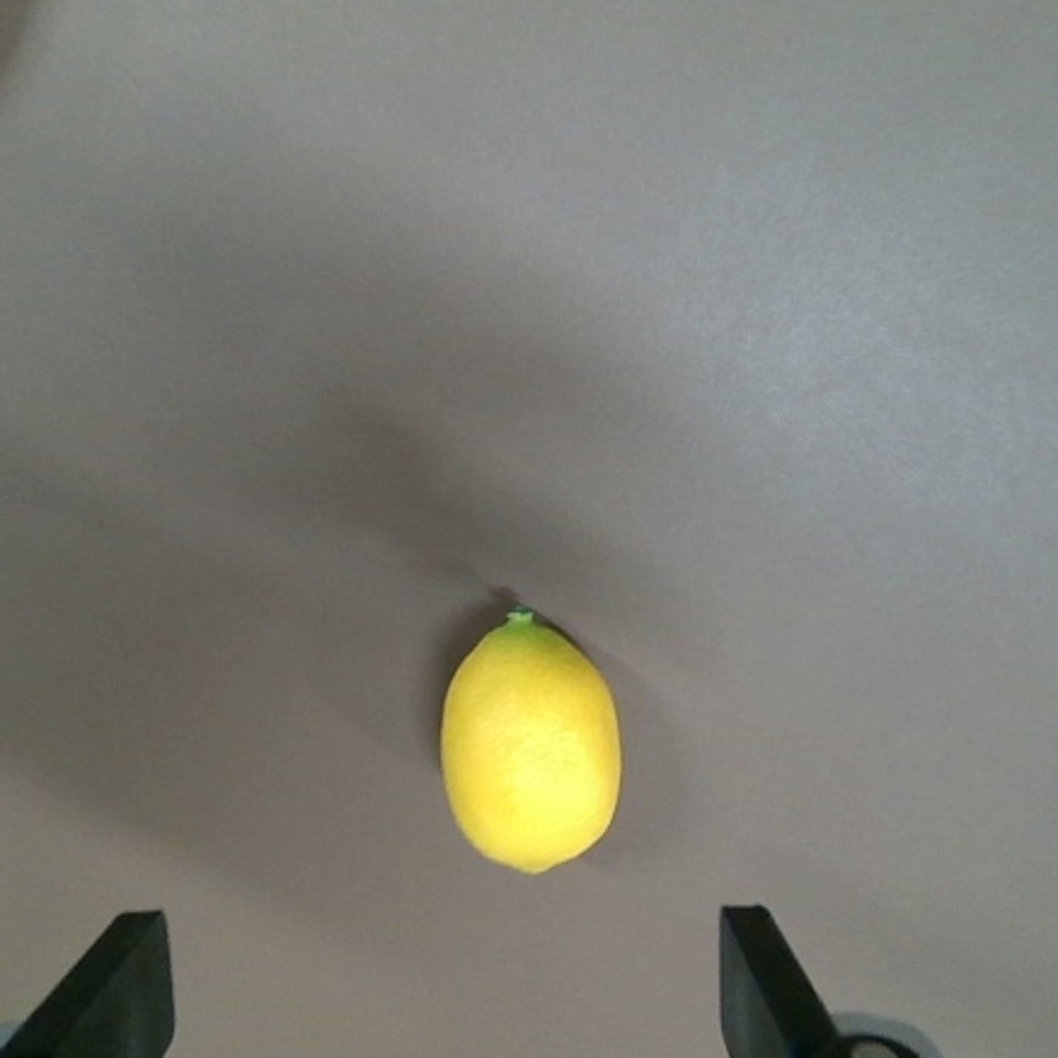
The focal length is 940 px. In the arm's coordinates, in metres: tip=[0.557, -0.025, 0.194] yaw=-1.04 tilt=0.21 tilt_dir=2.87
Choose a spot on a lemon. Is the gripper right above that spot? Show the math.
Lemon: at (529, 734)
Where the gripper would land: (541, 639)
Offset right in the picture ≈ -0.002 m
Offset up in the picture ≈ -0.025 m
Picture right, in the arm's axes = (cos(yaw), sin(yaw)) = (cos(-1.04), sin(-1.04)) = (0.506, -0.862)
Picture up, in the arm's axes = (-sin(yaw), cos(yaw)) = (0.862, 0.506)
Move = offset right × picture right + offset up × picture up = -0.002 × (0.506, -0.862) + (-0.025) × (0.862, 0.506) = (-0.023, -0.011) m
New position = tip + move = (0.557, -0.025) + (-0.023, -0.011) = (0.534, -0.036) m
Length of the move = √((-0.023)² + (-0.011)²) = 0.025 m
Lined up (within 0.02 m)? 0.025 ≥ 0.02, so no
